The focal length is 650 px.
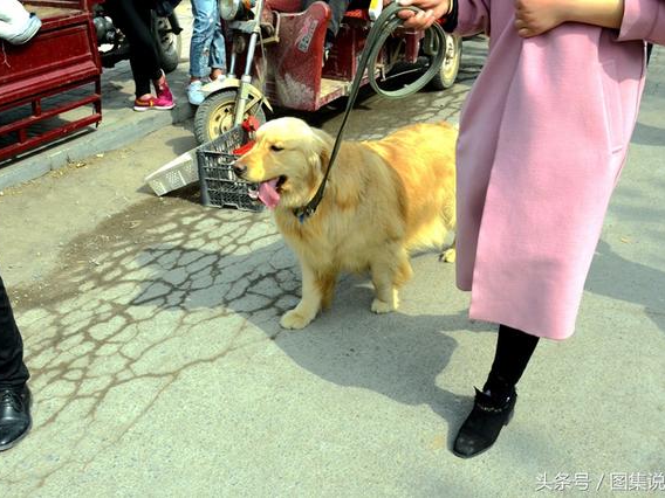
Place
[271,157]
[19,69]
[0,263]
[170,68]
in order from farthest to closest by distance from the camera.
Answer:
1. [170,68]
2. [19,69]
3. [0,263]
4. [271,157]

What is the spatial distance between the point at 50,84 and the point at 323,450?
4.13m

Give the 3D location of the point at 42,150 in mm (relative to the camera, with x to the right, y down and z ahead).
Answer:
(-2545, -869, 5666)

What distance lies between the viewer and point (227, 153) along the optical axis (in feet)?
14.8

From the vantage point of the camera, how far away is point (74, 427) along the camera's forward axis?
109 inches

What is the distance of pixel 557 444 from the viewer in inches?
99.6

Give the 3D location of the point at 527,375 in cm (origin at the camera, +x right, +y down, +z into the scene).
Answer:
(86, 56, 289)

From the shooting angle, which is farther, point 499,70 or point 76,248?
point 76,248

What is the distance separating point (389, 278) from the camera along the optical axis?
334cm

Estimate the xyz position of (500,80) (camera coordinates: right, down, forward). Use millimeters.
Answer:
(529, -533, 2056)

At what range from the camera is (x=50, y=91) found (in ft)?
17.5

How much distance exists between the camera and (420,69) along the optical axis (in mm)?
7948

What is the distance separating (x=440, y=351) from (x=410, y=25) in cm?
154

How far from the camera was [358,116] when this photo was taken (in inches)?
262

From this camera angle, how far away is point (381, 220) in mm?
3188

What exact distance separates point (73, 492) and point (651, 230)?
11.6 feet

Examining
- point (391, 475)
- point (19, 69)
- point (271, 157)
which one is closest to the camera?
point (391, 475)

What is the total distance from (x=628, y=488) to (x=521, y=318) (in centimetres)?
79

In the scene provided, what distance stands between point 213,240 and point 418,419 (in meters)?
2.13

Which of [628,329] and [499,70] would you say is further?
[628,329]

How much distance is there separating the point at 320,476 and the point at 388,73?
5.75 metres

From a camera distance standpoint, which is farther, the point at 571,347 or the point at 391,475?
the point at 571,347

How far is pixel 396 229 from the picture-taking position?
128 inches
